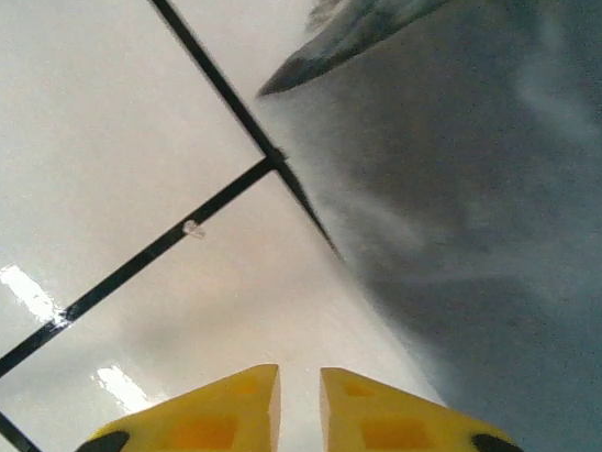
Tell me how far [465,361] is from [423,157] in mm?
62

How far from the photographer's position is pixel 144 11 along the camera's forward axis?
0.351 feet

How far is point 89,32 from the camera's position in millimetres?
105

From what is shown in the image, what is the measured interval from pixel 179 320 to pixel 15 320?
0.041 m

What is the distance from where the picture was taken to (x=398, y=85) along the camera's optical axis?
117mm

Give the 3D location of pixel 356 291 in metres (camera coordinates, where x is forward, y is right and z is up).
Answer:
(0.125, 0.016, -0.019)

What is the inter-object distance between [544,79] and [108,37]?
4.64 inches

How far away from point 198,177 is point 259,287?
3.4cm

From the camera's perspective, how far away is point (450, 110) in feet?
0.393

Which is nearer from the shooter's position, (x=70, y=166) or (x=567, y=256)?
(x=70, y=166)

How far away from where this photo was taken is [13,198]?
107 mm

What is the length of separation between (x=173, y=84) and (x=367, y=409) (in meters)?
0.088

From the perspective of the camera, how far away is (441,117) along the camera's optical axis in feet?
0.393

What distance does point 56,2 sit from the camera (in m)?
0.103

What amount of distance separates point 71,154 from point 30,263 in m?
0.030

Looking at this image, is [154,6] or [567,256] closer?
[154,6]

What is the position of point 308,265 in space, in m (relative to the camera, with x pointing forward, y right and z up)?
(0.122, 0.002, -0.011)

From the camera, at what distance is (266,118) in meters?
0.115

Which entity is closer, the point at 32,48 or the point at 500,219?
the point at 32,48

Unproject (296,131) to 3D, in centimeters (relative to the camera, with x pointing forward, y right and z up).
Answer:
(11.7, -0.1, 2.5)

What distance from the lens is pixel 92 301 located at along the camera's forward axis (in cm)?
11.3
